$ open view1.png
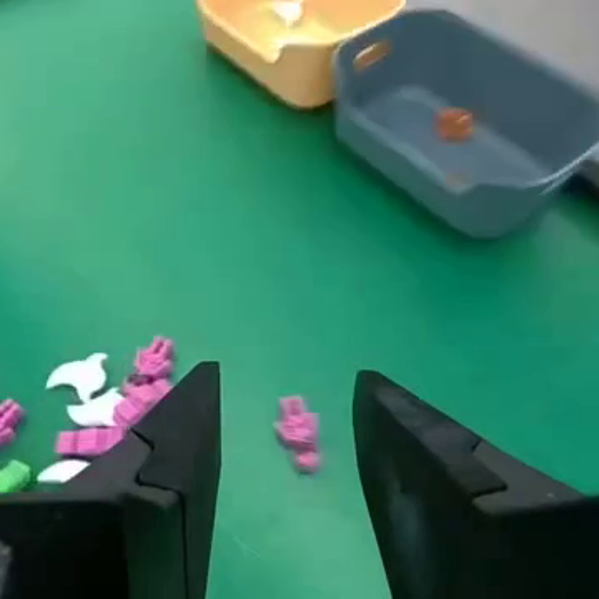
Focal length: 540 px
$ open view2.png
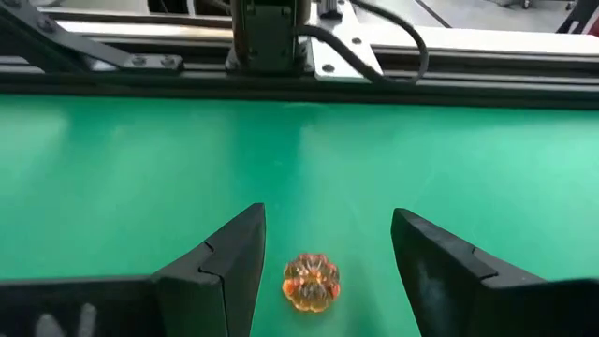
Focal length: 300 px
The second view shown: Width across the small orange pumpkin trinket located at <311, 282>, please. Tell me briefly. My estimate is 23 mm.
